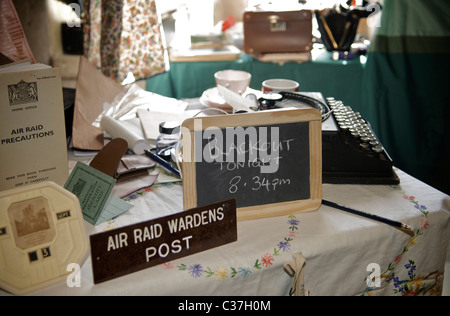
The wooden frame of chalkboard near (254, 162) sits 1211 mm from the camera.
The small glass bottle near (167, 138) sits 1463 mm from the camera.
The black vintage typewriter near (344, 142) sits 1332 mm from the camera.
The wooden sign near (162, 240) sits 1110 mm from the camera.
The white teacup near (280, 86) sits 1650 mm from the camera.
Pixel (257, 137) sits 1197 mm from the camera.
